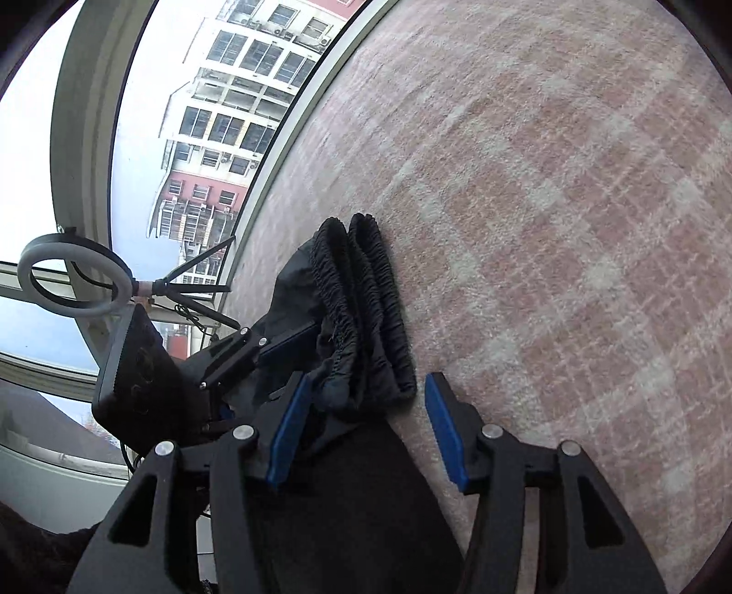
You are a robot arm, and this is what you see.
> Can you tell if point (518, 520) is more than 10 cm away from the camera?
Nope
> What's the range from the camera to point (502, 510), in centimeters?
About 4.8 cm.
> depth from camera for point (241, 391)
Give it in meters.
Roughly 0.192 m from the viewpoint.
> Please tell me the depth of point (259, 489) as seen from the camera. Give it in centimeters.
Around 6.4 cm.
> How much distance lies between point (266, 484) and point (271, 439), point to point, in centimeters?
~1.6 cm
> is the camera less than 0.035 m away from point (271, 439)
Nope
